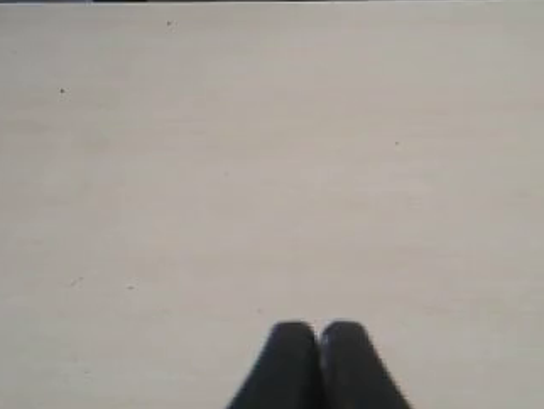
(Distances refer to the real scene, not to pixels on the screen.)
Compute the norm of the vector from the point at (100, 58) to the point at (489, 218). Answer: About 329 millimeters
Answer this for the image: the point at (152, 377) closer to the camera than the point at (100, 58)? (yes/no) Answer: Yes
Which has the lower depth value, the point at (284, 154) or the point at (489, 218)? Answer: The point at (489, 218)
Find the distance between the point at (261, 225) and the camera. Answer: About 439 millimeters
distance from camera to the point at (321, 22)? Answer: About 645 millimeters
